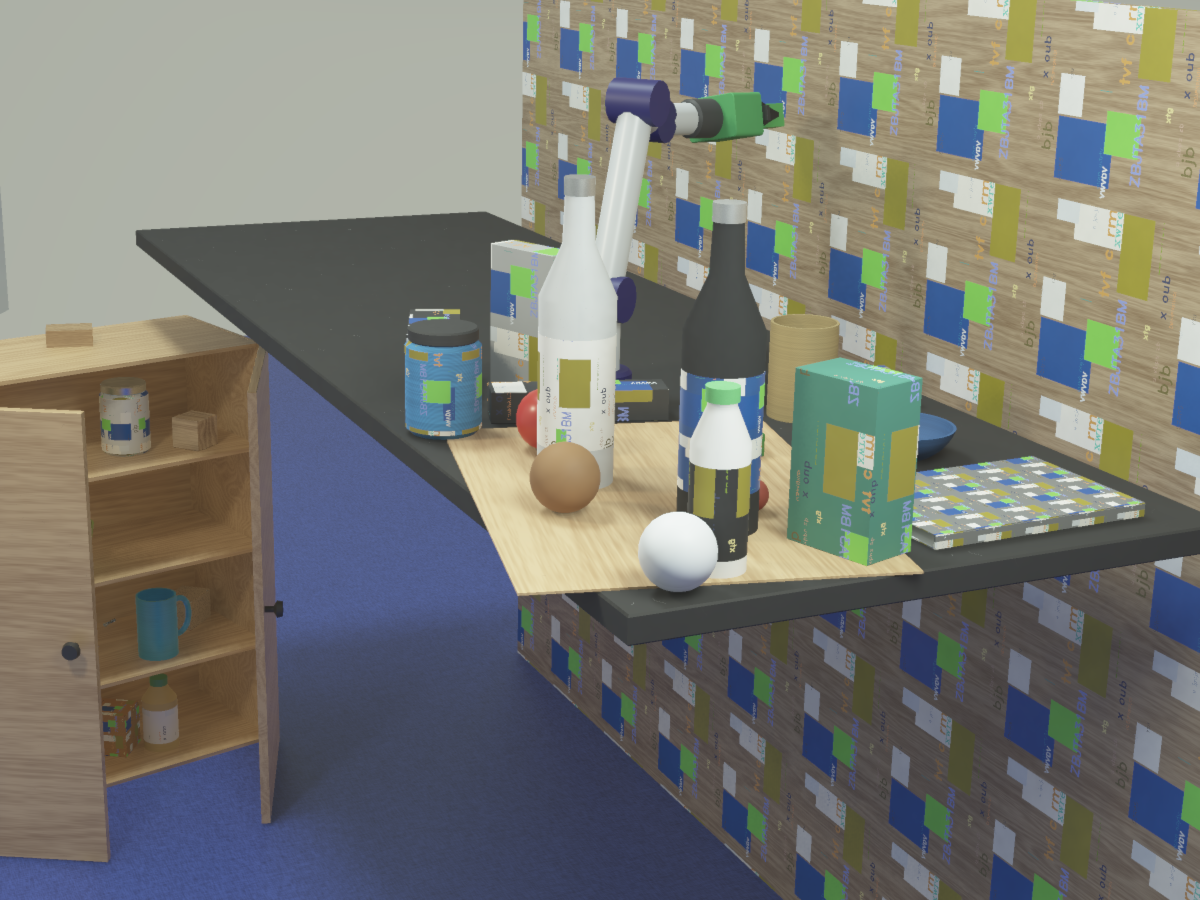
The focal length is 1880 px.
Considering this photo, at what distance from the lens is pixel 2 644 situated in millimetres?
2803

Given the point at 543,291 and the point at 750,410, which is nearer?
the point at 750,410

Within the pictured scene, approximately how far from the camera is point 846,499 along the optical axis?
5.409 ft

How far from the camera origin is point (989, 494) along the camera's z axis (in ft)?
5.930

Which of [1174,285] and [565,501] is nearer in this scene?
[565,501]

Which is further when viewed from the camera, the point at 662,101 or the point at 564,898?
the point at 564,898

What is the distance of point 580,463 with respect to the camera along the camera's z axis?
173.9cm

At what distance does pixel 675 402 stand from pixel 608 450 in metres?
0.344

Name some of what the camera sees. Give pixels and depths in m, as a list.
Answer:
- book (1010,502): 1.785 m
- mug (793,351): 2.075 m

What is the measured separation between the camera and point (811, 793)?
8.932ft

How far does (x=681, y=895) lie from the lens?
9.312 ft

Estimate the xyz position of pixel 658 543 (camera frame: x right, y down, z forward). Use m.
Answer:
(0.048, 0.077, 1.545)

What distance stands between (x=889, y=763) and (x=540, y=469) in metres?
0.983

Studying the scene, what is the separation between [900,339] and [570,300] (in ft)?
2.417

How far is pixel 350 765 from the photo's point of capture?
127.39 inches

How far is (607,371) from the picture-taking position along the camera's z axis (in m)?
1.816

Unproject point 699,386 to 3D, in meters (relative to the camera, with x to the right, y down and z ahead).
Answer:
(0.088, -0.056, 1.673)

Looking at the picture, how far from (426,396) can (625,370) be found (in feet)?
0.938
